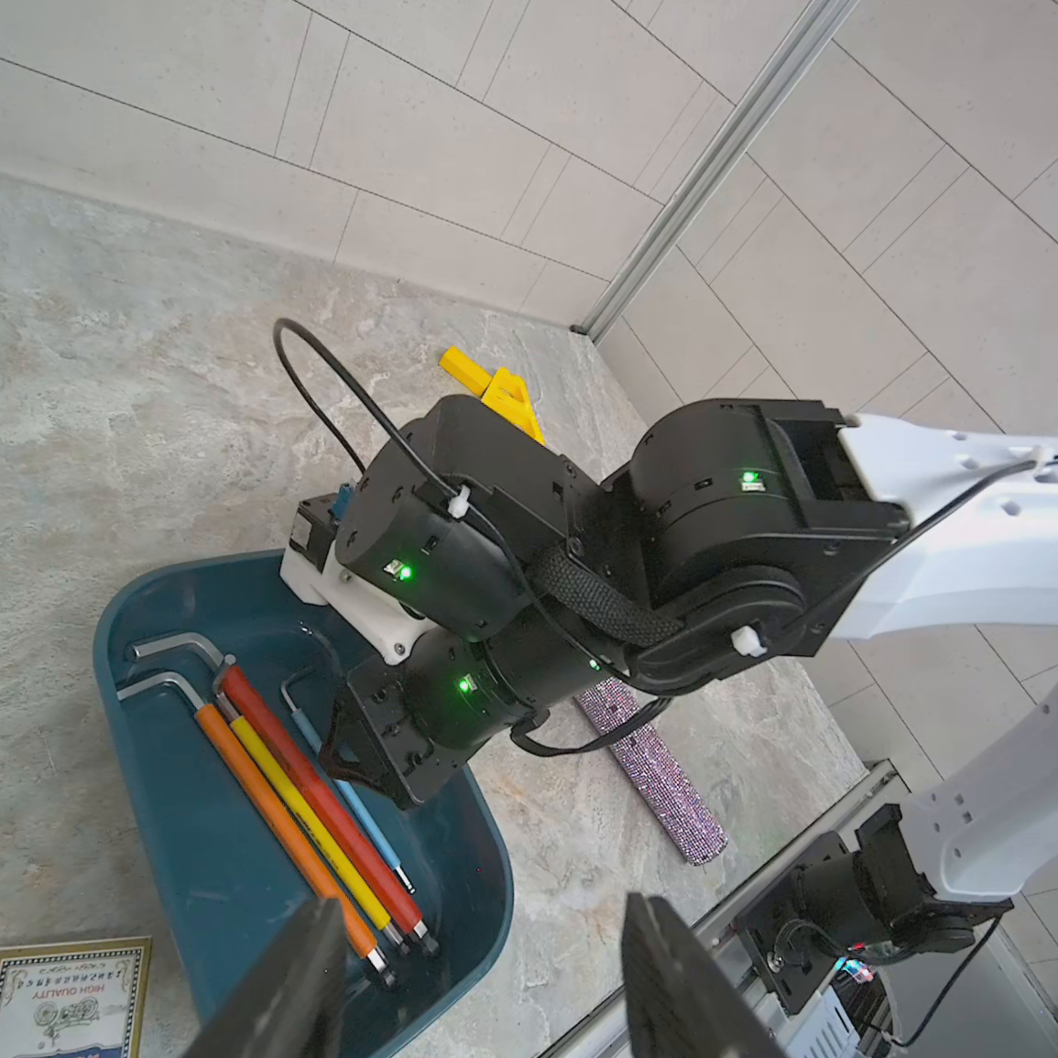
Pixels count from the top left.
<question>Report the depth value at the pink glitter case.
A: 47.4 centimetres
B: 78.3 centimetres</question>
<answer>A</answer>
